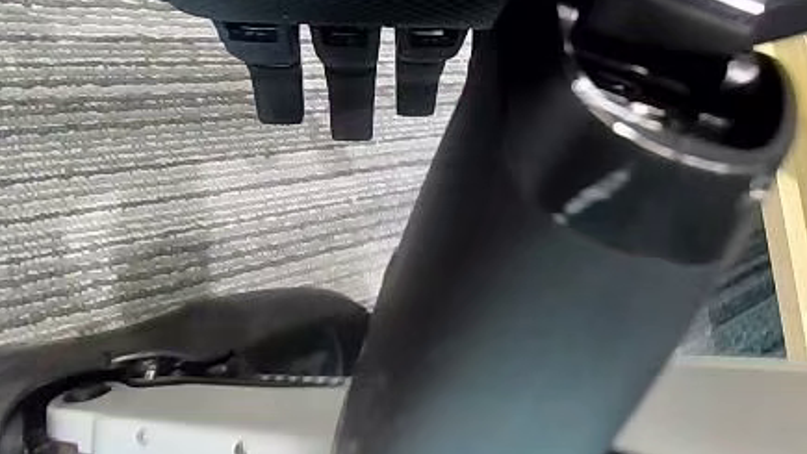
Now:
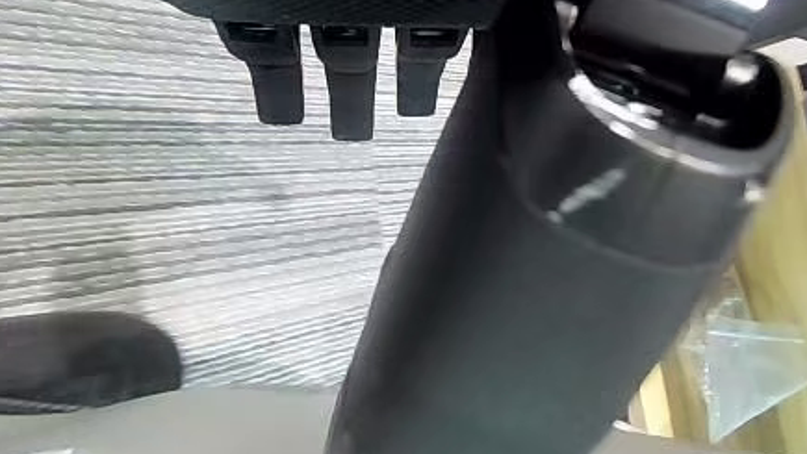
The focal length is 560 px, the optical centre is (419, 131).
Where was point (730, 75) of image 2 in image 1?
on the gripper
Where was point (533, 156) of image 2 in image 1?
on the gripper
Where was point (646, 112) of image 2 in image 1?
on the gripper
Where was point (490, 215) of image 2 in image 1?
on the gripper
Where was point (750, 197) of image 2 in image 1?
on the gripper
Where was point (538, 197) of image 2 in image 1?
on the gripper
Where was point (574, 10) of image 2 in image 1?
on the gripper
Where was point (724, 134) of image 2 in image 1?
on the gripper
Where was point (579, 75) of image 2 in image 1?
on the gripper
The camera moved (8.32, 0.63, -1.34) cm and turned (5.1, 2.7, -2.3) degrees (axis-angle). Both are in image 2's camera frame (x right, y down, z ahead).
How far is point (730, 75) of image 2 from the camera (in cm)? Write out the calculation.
In image 1: it moves with the camera, so can't triangulate
Depth ≈ 6.5 cm
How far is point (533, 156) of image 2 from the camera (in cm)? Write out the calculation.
In image 1: it moves with the camera, so can't triangulate
Depth ≈ 6.1 cm
